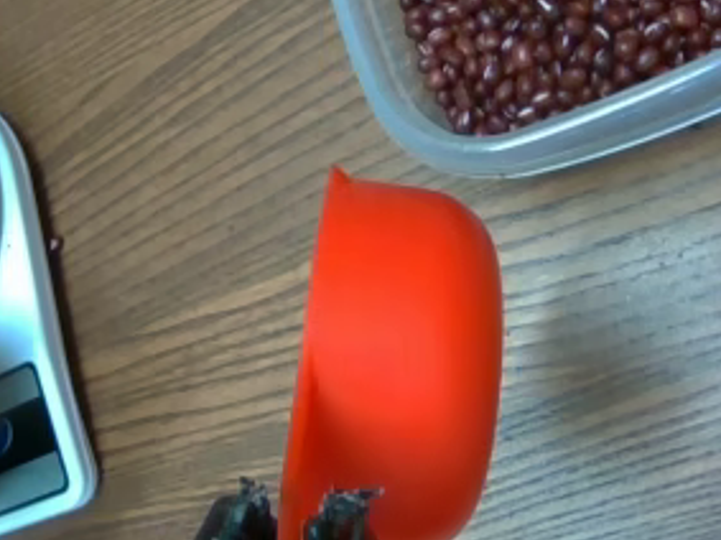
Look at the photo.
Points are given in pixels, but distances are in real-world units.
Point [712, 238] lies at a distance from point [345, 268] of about 18 centimeters.
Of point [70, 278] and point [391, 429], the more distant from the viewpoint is point [70, 278].
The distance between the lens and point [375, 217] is 13 centimeters.
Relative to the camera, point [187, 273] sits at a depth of 34 centimeters.
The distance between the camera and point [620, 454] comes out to 27 centimeters.
